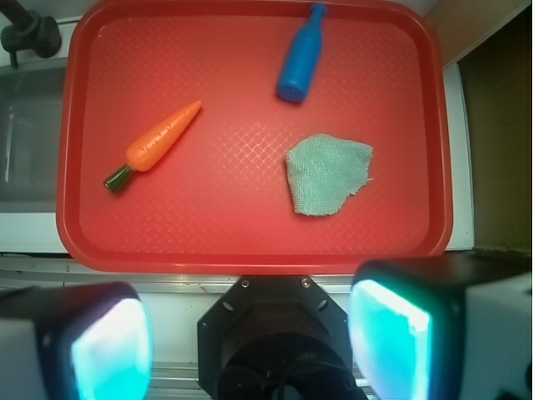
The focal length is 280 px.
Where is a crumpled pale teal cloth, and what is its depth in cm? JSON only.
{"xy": [326, 173], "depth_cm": 26.1}
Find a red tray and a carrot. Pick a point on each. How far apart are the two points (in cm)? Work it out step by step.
Red tray: at (249, 242), depth: about 27.9 cm
Carrot: at (162, 137), depth: about 26.7 cm
Gap across the image: about 13.4 cm
Depth gap = 27.9 - 26.7 = 1.2 cm
Total distance = sqrt(gap across the image^2 + depth gap^2) = sqrt(13.4^2 + 1.2^2) = 13.5 cm
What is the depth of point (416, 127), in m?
0.291
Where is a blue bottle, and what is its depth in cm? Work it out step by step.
Pixel: (300, 53)
Edges: (290, 47), (319, 57)
Apparent size = sqrt((319 - 290)^2 + (57 - 47)^2) = 31 px
Physical size: about 3.2 cm
Distance from the camera = focal length * physical size / apparent size = 280 * 3.2 / 31 = 28.9 cm
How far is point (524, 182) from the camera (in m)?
0.232
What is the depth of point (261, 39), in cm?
29.2
